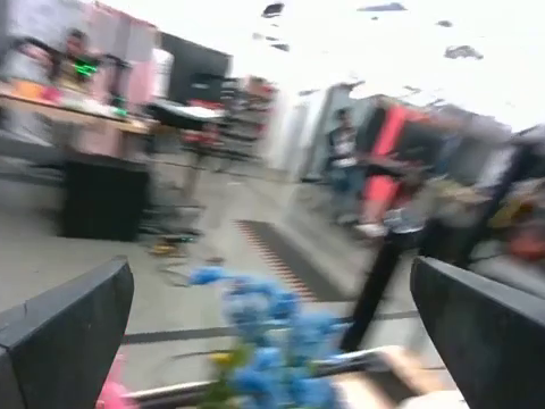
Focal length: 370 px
I wonder if pixel (x=235, y=259) is further away from the camera than pixel (x=530, y=140). True or false? True
Could you work out the distance between pixel (x=103, y=285) and pixel (x=324, y=268)? Report lengths in m. About 3.39 metres.
Give the depth of pixel (x=103, y=285) relative to the camera. Report lengths in m. I'd say 0.08 metres.
What's the distance from my viewpoint to pixel (x=137, y=333)? Report lengths in m. I'd estimate 1.85 metres.
